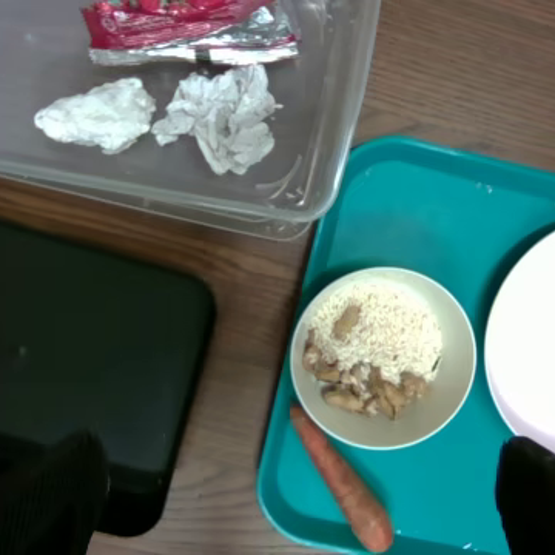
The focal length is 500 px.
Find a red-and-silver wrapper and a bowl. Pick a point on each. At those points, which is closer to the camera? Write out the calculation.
Red-and-silver wrapper: pixel (215, 31), depth ≈ 30.5 cm
Bowl: pixel (372, 432), depth ≈ 33.9 cm
Depths: 30.5 < 33.9
Closer to the camera: red-and-silver wrapper
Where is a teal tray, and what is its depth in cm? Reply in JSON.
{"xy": [441, 213], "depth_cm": 36.0}
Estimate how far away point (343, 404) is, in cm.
34.5
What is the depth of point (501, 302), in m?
0.36
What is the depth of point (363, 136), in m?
0.35
